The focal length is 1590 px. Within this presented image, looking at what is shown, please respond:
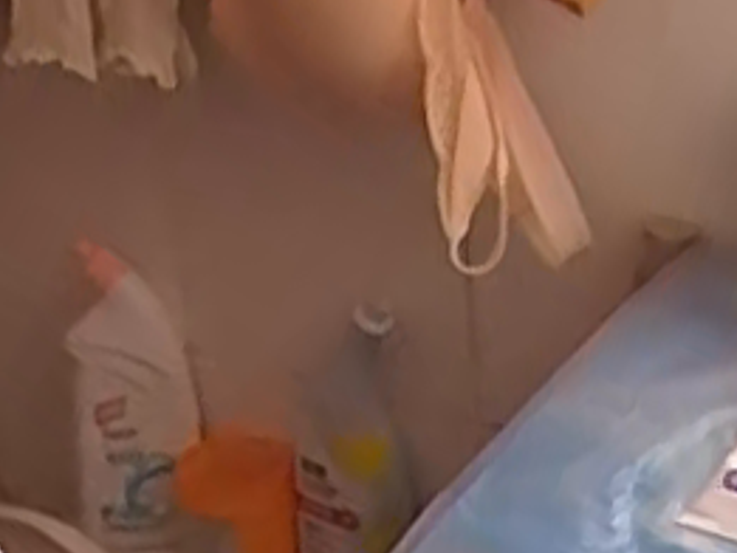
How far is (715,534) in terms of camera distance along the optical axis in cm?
65.9

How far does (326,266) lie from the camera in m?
1.04

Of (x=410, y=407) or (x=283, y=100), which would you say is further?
(x=410, y=407)

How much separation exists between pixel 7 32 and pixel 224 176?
173mm

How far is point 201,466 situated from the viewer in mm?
1241

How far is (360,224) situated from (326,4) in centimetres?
16.5

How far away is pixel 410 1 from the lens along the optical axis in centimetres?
83.9

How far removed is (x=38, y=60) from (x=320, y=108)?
0.22 metres

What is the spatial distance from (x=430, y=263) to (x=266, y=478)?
12.22 inches

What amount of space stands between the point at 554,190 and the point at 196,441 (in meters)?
0.46

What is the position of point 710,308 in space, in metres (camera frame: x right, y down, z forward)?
(0.191, 0.018, 0.887)

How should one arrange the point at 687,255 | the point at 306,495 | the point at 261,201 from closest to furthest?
the point at 687,255 → the point at 261,201 → the point at 306,495

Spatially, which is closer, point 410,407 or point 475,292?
point 475,292

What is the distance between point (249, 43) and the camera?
927mm

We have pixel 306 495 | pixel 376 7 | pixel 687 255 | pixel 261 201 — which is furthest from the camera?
pixel 306 495

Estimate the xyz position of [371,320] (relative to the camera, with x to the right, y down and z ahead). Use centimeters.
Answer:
(0.2, 2.9, 106.5)

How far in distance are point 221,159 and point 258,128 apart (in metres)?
0.05

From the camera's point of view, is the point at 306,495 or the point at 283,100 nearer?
the point at 283,100

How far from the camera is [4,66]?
1.06m

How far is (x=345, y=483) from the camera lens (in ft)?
3.68

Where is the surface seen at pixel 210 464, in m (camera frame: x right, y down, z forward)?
(-0.123, 0.146, 1.239)

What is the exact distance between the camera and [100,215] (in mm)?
1104

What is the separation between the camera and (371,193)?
3.167 feet
